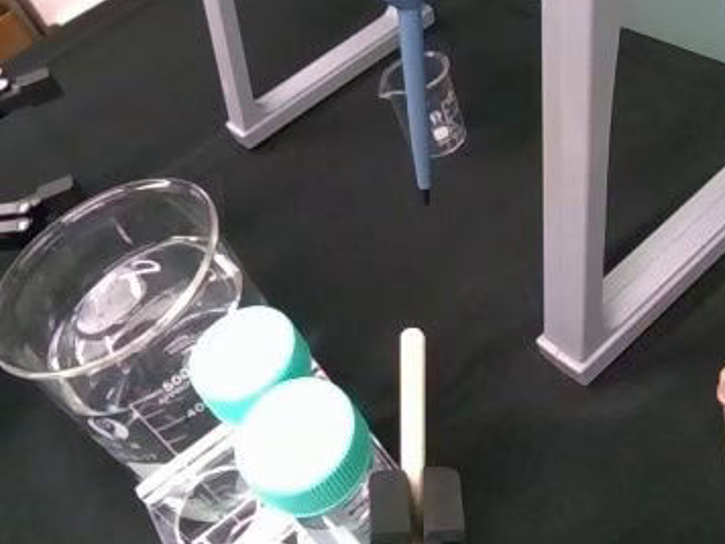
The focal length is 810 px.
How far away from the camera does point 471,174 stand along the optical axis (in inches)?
17.25

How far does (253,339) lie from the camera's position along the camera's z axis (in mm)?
239

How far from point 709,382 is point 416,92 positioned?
16.1 centimetres

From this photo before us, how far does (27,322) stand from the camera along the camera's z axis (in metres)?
0.309

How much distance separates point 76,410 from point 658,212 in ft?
0.885

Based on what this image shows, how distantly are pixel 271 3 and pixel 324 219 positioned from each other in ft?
0.968

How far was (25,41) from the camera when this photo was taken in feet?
7.018

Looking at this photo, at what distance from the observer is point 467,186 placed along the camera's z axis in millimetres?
433

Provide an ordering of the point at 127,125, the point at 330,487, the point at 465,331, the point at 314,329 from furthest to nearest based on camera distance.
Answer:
the point at 127,125, the point at 314,329, the point at 465,331, the point at 330,487

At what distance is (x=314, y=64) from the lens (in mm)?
541

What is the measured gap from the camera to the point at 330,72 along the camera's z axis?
20.85 inches

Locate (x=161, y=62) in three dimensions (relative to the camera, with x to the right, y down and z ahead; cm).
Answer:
(-16.8, -17.6, 66.0)

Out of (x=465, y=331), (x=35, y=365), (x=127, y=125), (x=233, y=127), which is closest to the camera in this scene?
(x=35, y=365)

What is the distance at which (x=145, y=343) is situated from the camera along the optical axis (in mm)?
268

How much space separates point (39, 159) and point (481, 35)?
1.154 ft

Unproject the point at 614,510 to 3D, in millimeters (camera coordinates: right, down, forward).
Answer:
(91, 85, 296)

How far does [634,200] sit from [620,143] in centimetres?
4.3

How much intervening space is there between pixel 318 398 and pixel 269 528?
0.365 feet

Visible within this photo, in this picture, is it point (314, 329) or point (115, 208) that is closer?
point (115, 208)

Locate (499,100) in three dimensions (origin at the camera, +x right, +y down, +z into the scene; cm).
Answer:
(8.2, -10.3, 47.3)

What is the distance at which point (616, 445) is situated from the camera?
311 mm

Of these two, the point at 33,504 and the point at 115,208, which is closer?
the point at 115,208
